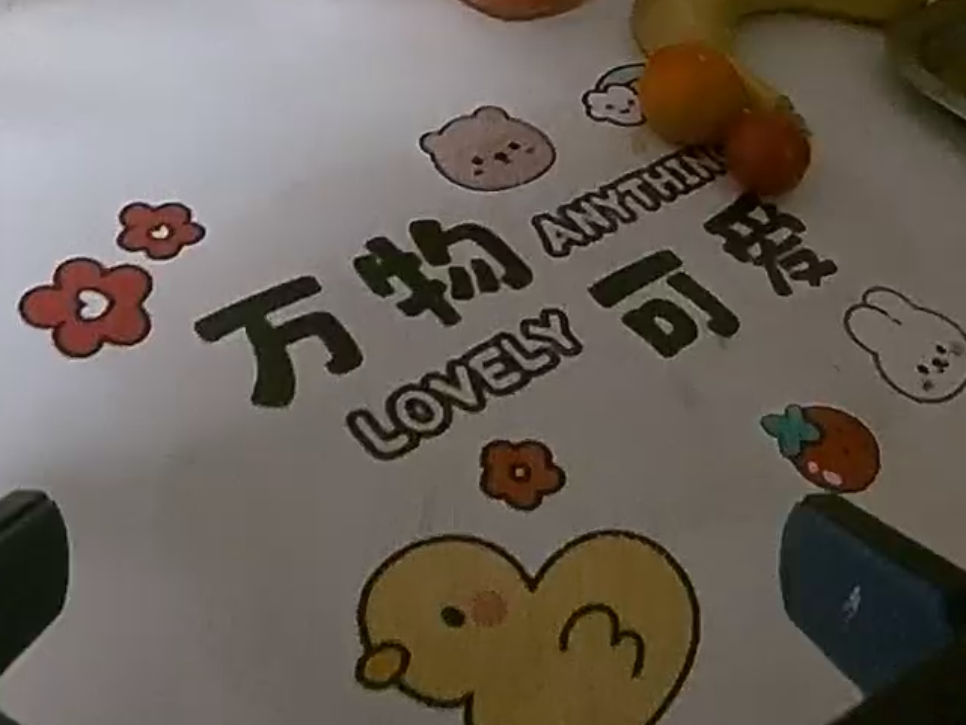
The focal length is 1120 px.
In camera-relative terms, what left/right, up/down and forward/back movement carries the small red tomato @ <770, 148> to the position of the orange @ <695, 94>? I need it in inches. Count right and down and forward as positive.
-0.8, -0.7, 0.4
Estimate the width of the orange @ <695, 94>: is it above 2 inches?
no
